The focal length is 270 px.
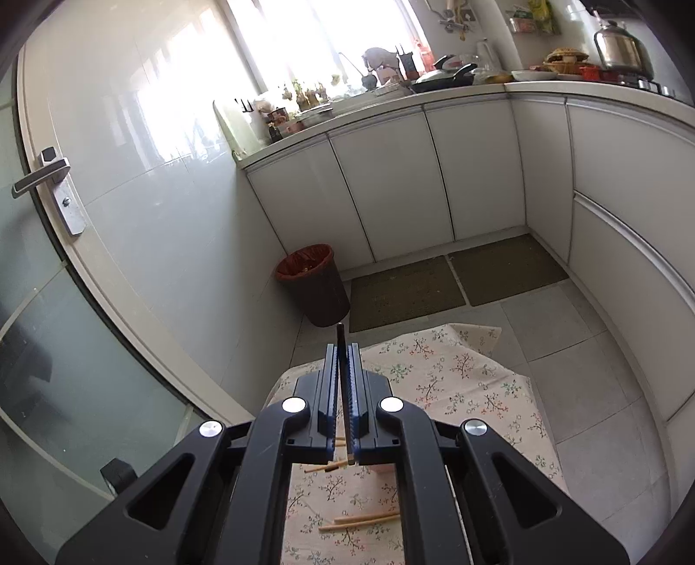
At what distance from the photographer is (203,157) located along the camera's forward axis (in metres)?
0.797

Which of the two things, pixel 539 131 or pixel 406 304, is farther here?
pixel 406 304

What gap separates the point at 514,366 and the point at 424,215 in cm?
74.2

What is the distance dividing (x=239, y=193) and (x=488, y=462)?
1.148 metres

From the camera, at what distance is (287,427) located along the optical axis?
0.070 meters

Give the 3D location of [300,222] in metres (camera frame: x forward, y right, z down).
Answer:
(1.200, -0.193, -0.299)

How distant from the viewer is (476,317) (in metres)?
0.921

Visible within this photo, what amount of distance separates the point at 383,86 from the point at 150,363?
1.570 meters

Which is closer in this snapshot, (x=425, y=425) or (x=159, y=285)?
(x=425, y=425)

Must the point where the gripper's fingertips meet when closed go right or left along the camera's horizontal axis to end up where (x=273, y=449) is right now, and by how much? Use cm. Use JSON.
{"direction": "left", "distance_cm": 1.9}

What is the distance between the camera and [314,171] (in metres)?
1.050

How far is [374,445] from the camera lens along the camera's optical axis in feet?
0.222

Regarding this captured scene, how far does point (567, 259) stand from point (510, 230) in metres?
0.403

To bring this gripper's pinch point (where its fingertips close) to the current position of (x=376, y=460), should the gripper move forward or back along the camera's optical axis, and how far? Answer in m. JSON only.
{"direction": "back", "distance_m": 0.061}

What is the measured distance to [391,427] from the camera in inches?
2.98

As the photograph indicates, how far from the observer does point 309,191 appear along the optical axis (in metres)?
1.108

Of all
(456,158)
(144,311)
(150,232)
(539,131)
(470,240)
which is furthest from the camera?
(470,240)

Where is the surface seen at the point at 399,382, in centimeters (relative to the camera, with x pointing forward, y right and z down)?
(54.3, 12.1, 20.4)

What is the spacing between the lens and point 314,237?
1.248 meters

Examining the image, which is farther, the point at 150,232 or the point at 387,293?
the point at 387,293

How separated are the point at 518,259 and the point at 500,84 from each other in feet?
2.609

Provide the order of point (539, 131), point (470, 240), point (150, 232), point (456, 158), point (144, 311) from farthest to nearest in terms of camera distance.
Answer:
point (470, 240), point (456, 158), point (539, 131), point (150, 232), point (144, 311)

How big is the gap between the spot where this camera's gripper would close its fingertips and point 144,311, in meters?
0.453

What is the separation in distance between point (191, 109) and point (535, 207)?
1497 mm

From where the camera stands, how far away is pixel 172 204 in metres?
0.637

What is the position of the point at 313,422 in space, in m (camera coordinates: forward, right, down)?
(0.076, -0.009, 0.042)

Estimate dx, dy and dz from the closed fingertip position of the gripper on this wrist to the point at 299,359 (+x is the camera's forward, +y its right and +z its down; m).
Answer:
(0.972, -0.183, 0.268)
